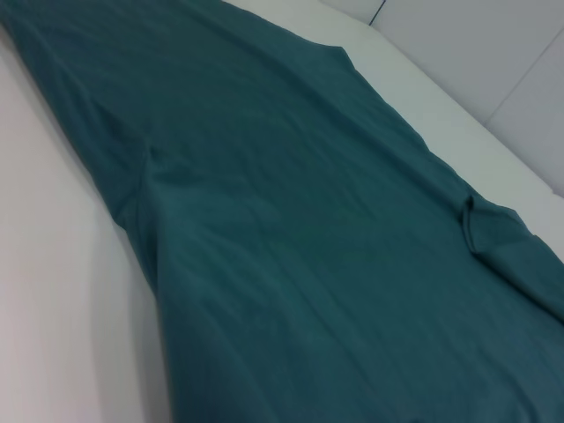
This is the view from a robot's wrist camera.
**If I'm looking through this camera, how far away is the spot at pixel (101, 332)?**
0.225 m or so.

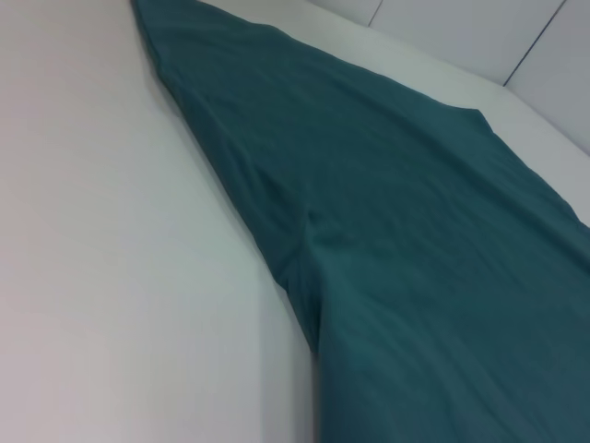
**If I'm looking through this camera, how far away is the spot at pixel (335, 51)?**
0.780 m or so.

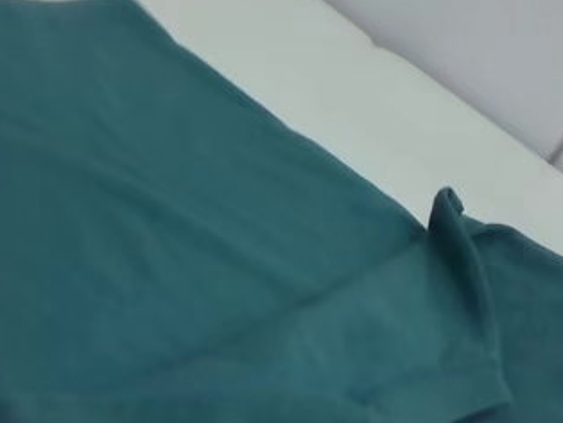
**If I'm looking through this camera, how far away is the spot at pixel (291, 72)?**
0.790 m or so.

